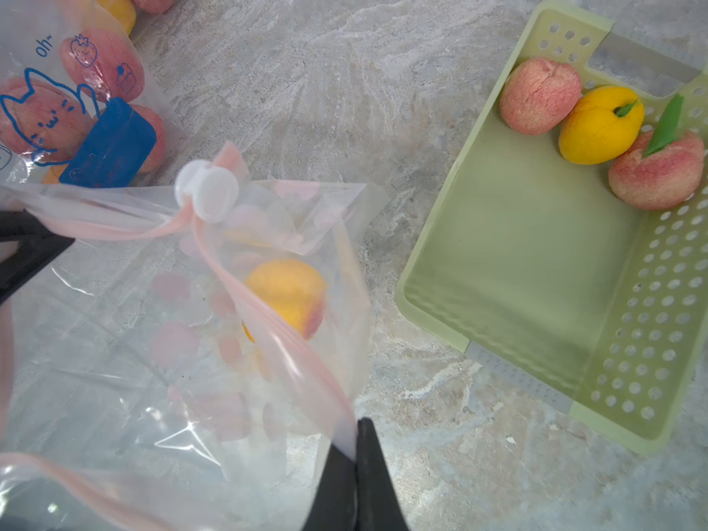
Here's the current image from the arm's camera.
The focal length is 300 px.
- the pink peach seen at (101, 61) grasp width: 6.2 centimeters.
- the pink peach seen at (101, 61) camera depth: 26.2 centimeters.
